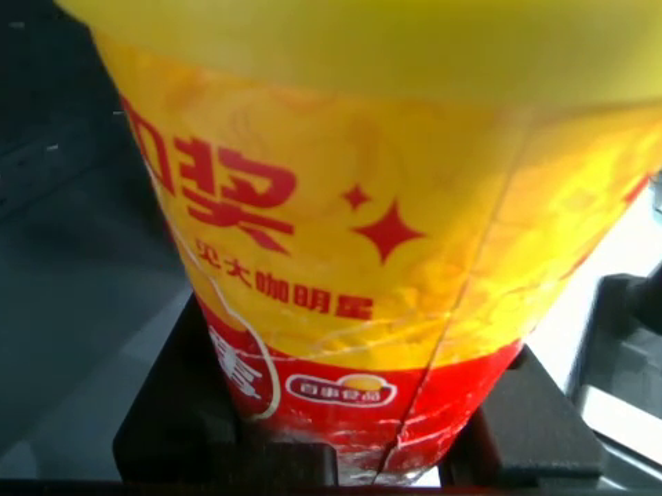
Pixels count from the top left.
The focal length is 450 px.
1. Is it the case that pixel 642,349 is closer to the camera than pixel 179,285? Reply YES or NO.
NO
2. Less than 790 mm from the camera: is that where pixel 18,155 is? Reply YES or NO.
YES
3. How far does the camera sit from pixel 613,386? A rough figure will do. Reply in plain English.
I'd estimate 484 mm.
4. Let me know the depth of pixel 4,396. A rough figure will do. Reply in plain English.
Depth: 261 mm.
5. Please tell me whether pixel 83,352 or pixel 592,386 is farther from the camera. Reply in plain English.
I think pixel 592,386.
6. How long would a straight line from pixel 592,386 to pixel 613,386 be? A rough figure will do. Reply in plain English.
About 24 mm, straight-line.
